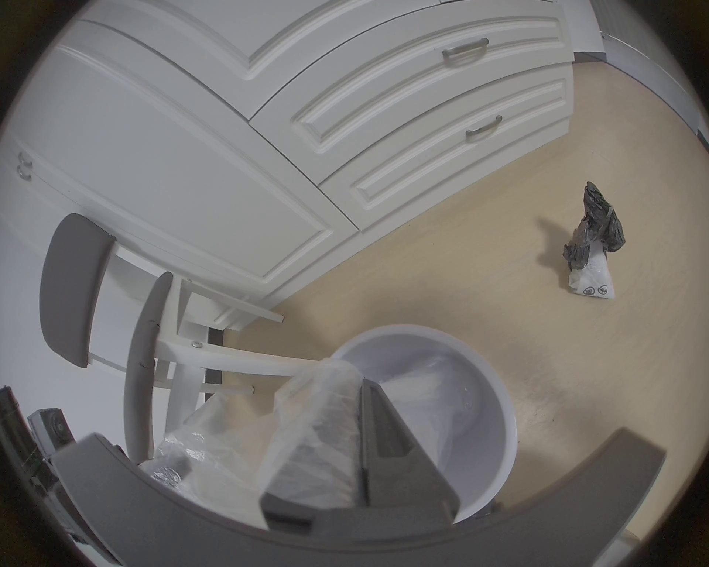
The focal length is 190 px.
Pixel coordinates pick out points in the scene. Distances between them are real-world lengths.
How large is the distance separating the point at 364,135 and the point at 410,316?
394 millimetres

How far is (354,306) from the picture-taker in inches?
21.19

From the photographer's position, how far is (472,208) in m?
0.438

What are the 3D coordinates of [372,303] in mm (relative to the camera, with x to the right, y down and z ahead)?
(49, 52, 509)

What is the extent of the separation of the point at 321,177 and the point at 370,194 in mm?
125

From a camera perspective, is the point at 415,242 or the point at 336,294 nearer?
the point at 415,242

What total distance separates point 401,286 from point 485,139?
42.7 cm

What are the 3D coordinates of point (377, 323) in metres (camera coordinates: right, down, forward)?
(0.058, 0.099, 0.480)

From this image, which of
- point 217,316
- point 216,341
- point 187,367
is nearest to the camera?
point 187,367

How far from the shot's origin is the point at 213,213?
35.3 centimetres

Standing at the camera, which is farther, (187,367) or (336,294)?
(336,294)

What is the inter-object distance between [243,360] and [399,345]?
0.214m

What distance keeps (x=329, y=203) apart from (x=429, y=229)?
272 mm

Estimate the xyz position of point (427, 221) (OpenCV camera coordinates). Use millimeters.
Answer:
(205, -176, 500)

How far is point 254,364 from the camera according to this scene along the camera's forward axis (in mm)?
249

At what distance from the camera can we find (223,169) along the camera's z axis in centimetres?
28.8

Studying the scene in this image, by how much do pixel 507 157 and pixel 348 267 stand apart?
1.909 ft

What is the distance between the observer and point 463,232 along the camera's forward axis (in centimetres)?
43.1

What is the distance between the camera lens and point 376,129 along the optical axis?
296 millimetres

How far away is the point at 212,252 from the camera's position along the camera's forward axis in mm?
439

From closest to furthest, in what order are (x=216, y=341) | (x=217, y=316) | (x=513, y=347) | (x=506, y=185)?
1. (x=513, y=347)
2. (x=506, y=185)
3. (x=217, y=316)
4. (x=216, y=341)

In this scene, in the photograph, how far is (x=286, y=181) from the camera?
1.147 ft

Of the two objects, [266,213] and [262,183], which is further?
[266,213]
